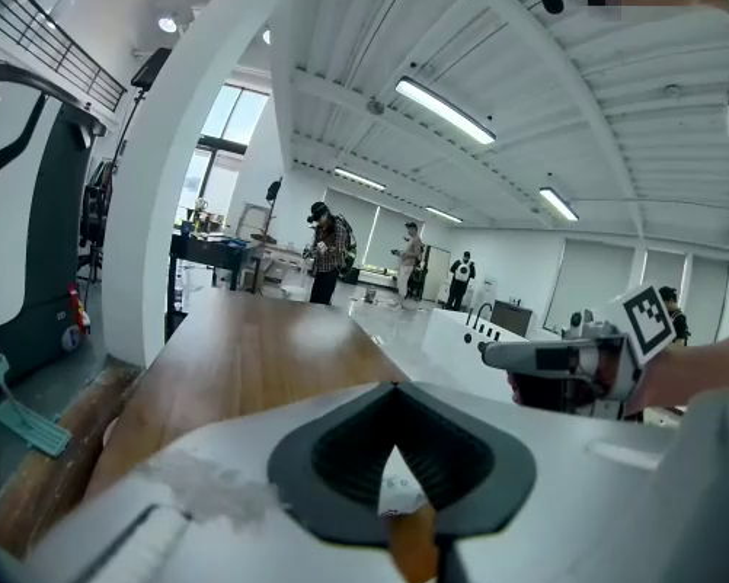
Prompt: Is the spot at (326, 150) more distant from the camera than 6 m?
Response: no

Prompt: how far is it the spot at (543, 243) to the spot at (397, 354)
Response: 3.99 m

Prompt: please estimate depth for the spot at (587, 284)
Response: 3.01 m

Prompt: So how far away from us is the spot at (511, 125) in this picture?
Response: 1.75 m

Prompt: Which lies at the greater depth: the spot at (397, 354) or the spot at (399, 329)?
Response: the spot at (399, 329)

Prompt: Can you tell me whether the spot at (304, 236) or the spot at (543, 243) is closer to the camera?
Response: the spot at (543, 243)

